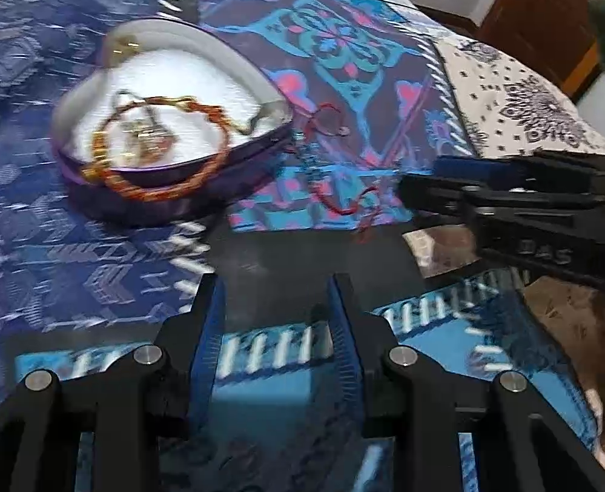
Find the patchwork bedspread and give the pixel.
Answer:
(33,225)

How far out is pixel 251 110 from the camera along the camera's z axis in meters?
0.149

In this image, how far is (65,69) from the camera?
0.146 m

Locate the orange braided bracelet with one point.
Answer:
(161, 159)

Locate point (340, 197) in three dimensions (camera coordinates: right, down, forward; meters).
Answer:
(0.019, -0.023, 0.181)

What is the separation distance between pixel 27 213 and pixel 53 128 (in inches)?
1.53

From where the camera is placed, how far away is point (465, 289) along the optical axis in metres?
0.176

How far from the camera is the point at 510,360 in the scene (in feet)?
0.498

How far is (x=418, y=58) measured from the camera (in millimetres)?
252

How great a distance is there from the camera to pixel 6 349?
0.096 metres

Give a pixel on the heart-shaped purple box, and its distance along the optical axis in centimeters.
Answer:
[179, 117], 13.7 centimeters

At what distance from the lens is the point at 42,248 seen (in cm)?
11.5

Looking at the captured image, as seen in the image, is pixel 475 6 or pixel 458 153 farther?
pixel 475 6

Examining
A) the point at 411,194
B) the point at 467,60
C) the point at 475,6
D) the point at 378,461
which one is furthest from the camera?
the point at 475,6

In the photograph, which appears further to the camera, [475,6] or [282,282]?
[475,6]

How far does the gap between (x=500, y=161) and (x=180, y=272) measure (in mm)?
173

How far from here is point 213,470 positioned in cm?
9.8

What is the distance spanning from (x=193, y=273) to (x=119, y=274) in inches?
1.08

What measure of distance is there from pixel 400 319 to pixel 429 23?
520 millimetres

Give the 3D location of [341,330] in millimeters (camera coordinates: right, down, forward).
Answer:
(11, 23, 98)
